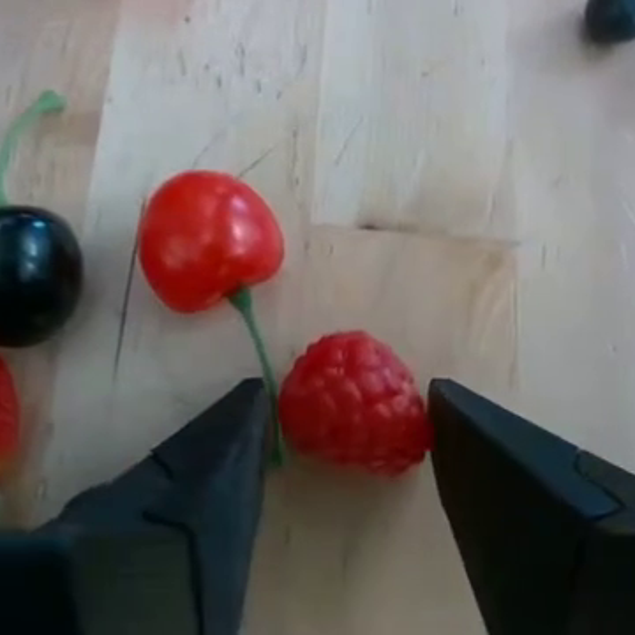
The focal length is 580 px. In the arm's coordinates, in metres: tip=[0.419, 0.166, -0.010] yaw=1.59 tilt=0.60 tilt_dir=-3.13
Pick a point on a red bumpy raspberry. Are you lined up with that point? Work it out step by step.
Red bumpy raspberry: pixel (353, 404)
Going straight down, the gripper lands at: (359, 413)
Error right in the picture ≈ -0.002 m
Error up in the picture ≈ 0.000 m
Picture right, in the arm's axes = (cos(yaw), sin(yaw)) = (cos(1.59), sin(1.59)) = (-0.019, 1.000)
Picture up, in the arm's axes = (-sin(yaw), cos(yaw)) = (-1.000, -0.019)
Move = error right · picture right + error up · picture up = -0.002 · (-0.019, 1.000) + 0.000 · (-1.000, -0.019) = (0.000, -0.002) m
Goal = tip + move = (0.419, 0.166) + (0.000, -0.002) = (0.419, 0.164) m
Distance to move = √(0.000² + (-0.002)²) = 0.002 m
Lined up (within 0.02 m)? 0.002 < 0.02, so yes
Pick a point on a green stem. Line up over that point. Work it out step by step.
Green stem: pixel (251, 330)
Going straight down, the gripper lands at: (359, 413)
Error right in the picture ≈ -0.021 m
Error up in the picture ≈ 0.016 m
Picture right, in the arm's axes = (cos(yaw), sin(yaw)) = (cos(1.59), sin(1.59)) = (-0.019, 1.000)
Picture up, in the arm's axes = (-sin(yaw), cos(yaw)) = (-1.000, -0.019)
Move = error right · picture right + error up · picture up = -0.021 · (-0.019, 1.000) + 0.016 · (-1.000, -0.019) = (-0.016, -0.021) m
Goal = tip + move = (0.419, 0.166) + (-0.016, -0.021) = (0.403, 0.145) m
Distance to move = √((-0.016)² + (-0.021)²) = 0.026 m
Lined up before the move (within 0.02 m)? 0.026 ≥ 0.02, so no
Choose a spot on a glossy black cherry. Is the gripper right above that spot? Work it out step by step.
Glossy black cherry: pixel (7, 274)
Going straight down, the gripper lands at: (359, 413)
Error right in the picture ≈ -0.059 m
Error up in the picture ≈ 0.021 m
Picture right, in the arm's axes = (cos(yaw), sin(yaw)) = (cos(1.59), sin(1.59)) = (-0.019, 1.000)
Picture up, in the arm's axes = (-sin(yaw), cos(yaw)) = (-1.000, -0.019)
Move = error right · picture right + error up · picture up = -0.059 · (-0.019, 1.000) + 0.021 · (-1.000, -0.019) = (-0.020, -0.059) m
Goal = tip + move = (0.419, 0.166) + (-0.020, -0.059) = (0.399, 0.107) m
Distance to move = √((-0.020)² + (-0.059)²) = 0.062 m
Lined up (within 0.02 m)? 0.062 ≥ 0.02, so no
